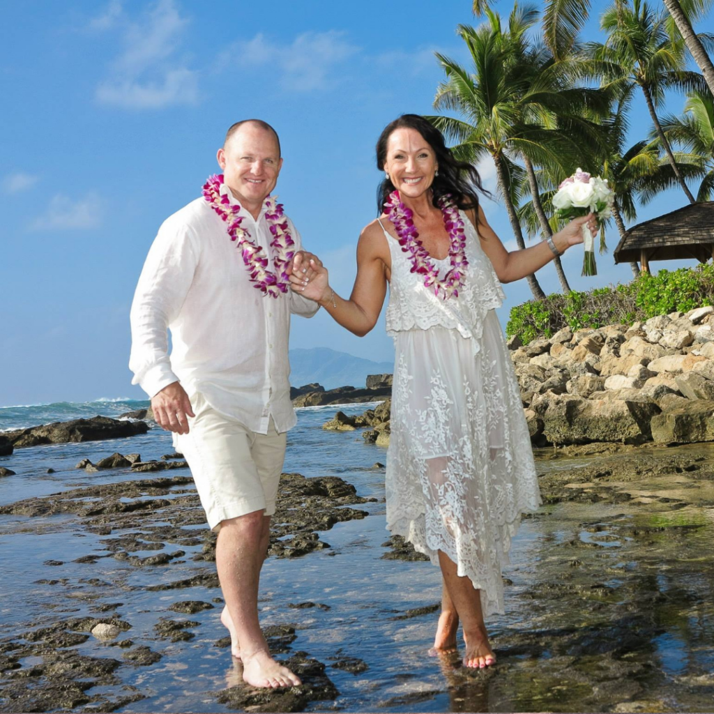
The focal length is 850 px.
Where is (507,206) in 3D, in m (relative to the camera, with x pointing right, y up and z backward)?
(4.95, 4.95, -27.88)

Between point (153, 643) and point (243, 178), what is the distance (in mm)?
2136

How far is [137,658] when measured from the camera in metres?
3.63

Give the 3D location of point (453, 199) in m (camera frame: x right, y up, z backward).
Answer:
(0.45, 0.73, -3.90)

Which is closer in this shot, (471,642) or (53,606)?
(471,642)

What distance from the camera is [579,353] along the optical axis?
1658 centimetres

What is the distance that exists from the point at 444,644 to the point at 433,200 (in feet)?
6.41

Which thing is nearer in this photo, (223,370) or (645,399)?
(223,370)

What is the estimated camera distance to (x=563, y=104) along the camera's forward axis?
26.1 meters

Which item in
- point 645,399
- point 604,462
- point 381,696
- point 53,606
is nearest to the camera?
point 381,696

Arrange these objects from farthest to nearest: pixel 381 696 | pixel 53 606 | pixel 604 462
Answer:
pixel 604 462, pixel 53 606, pixel 381 696

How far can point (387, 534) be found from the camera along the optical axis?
6.35 m

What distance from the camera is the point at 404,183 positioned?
3779 millimetres

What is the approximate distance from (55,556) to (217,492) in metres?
3.74

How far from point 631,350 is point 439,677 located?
12636mm

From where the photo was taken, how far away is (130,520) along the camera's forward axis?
8.11 meters

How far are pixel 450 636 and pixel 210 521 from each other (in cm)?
111

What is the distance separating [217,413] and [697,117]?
34.8 meters

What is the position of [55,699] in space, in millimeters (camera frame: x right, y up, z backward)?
(-1130, -1285, -3172)

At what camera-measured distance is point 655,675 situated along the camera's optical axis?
3000 millimetres

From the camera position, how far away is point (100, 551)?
255 inches

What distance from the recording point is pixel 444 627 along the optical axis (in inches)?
138
